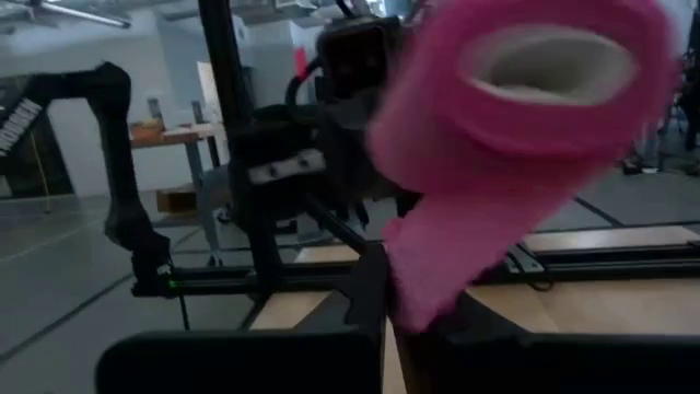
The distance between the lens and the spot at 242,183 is 0.7ft.
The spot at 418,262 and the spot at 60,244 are 15.0ft apart.
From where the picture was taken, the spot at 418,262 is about 0.3ft away.
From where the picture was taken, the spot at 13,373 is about 5.5ft away.
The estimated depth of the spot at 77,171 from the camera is 15.7ft.
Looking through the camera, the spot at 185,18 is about 16.0ft away.
